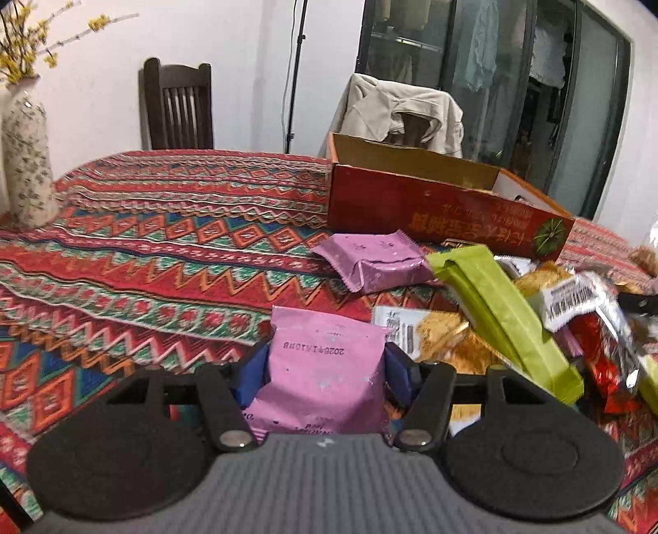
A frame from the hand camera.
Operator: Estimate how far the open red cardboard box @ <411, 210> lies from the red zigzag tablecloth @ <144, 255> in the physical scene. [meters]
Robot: 0.263 m.
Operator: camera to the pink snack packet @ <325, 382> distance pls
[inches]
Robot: 5.0 in.
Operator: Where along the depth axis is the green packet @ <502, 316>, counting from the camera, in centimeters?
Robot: 17.2 cm.
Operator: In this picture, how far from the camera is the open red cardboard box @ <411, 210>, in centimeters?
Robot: 30.6 cm.
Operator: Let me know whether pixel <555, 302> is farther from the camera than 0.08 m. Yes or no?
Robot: Yes.
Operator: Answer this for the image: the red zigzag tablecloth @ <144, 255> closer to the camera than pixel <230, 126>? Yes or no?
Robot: Yes.
